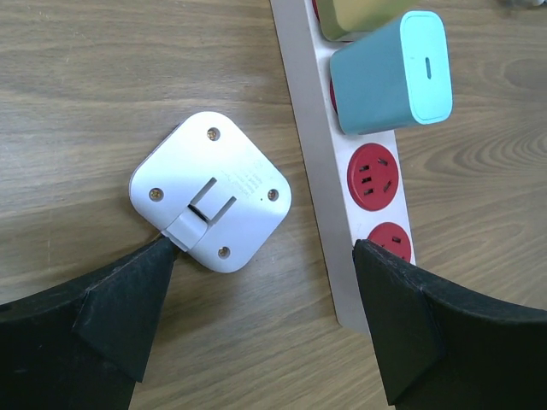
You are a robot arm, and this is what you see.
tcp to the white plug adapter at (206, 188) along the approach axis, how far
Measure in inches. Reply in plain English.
Along the tool axis, the white plug adapter at (206, 188) sits beyond the tool tip by 0.7in.

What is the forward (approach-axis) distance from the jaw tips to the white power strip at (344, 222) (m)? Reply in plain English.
The approach depth from the fingertips to the white power strip at (344, 222) is about 0.025m.

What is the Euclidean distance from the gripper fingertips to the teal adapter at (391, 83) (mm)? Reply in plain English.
Measured at the fingertips, my distance to the teal adapter at (391, 83) is 86mm.

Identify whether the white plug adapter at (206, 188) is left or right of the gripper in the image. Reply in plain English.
The white plug adapter at (206, 188) is positioned to the gripper's left.

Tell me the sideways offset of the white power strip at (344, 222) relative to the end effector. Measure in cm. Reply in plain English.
The lateral move that lines the hand up with the white power strip at (344, 222) is 4.2cm to the right.

